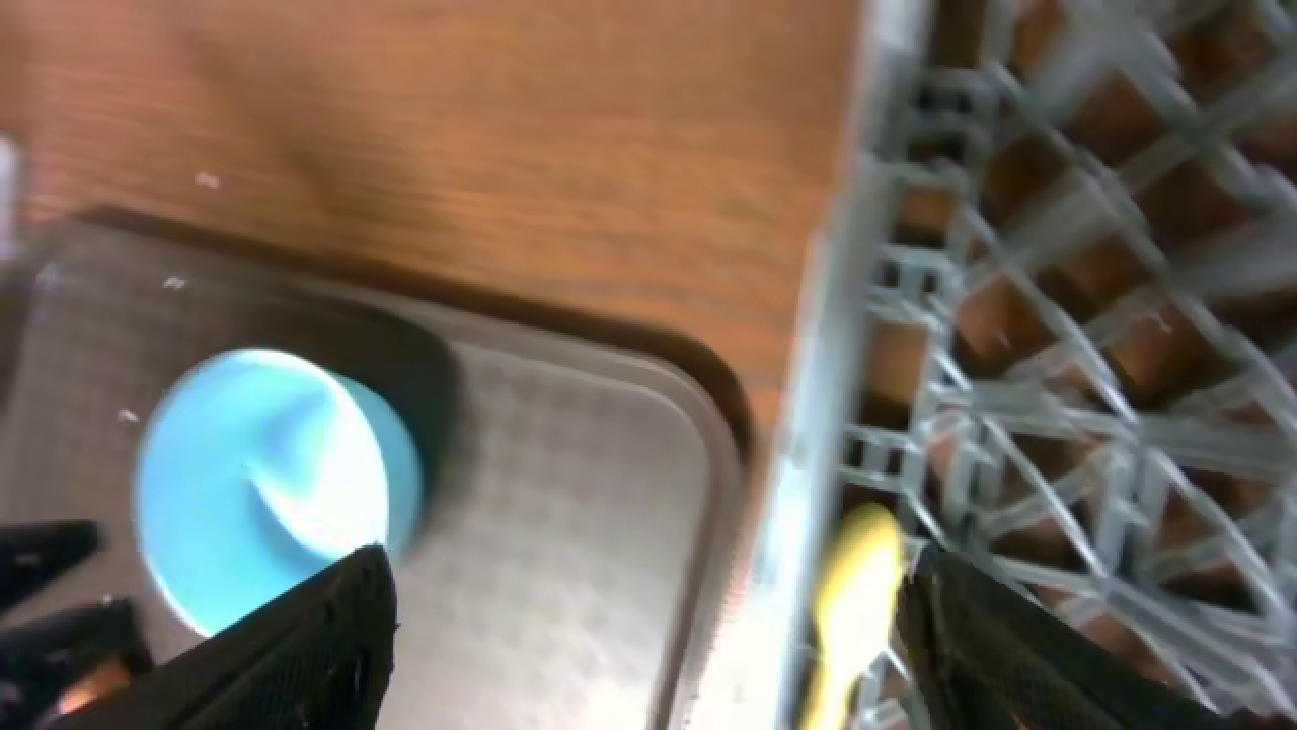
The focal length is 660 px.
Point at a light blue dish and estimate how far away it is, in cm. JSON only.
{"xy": [276, 475], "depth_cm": 31.4}
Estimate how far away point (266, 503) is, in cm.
31.5
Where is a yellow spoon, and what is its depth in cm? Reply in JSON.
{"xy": [866, 556], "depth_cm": 22.1}
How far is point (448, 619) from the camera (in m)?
0.290
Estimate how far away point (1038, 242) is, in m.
0.236
